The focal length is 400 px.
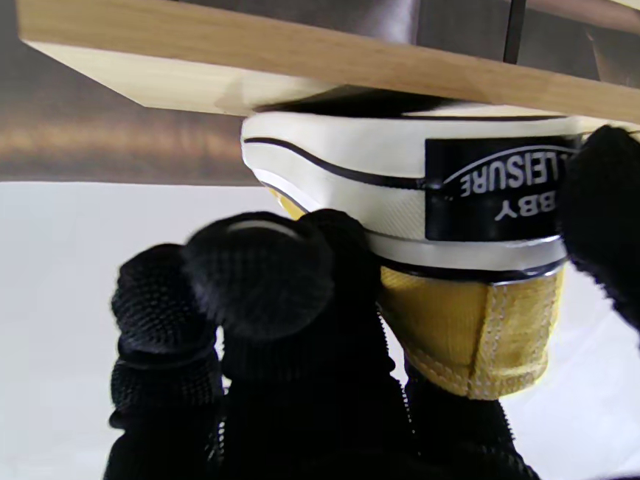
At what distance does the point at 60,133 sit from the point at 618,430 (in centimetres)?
72.2

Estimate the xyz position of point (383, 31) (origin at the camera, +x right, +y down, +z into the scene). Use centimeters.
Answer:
(5.5, -18.0, 34.6)

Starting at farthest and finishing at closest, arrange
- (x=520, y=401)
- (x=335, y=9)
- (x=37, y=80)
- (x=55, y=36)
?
(x=520, y=401)
(x=335, y=9)
(x=37, y=80)
(x=55, y=36)

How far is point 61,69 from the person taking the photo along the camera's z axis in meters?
0.27

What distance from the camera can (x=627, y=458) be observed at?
556 millimetres

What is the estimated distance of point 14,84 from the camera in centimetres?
25.9

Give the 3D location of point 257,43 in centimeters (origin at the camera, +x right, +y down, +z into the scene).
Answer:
(-1.3, -4.2, 8.7)

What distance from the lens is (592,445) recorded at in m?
0.51

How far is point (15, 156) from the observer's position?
0.26 metres

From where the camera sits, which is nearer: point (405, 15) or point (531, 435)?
point (405, 15)

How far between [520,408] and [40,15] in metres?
0.52

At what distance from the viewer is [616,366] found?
50.6 centimetres

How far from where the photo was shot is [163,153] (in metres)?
0.29

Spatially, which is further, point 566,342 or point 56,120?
point 566,342

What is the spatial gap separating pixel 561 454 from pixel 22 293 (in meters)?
0.59

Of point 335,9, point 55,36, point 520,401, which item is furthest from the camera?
point 520,401

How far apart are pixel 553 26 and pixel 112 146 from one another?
412mm

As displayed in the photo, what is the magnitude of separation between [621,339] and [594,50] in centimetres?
36.1

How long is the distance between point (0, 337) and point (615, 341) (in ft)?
2.09

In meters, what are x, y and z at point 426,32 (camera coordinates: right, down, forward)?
(0.096, -0.187, 0.360)

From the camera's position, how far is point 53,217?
276 millimetres

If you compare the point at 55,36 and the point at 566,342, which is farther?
the point at 566,342

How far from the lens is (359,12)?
0.34m
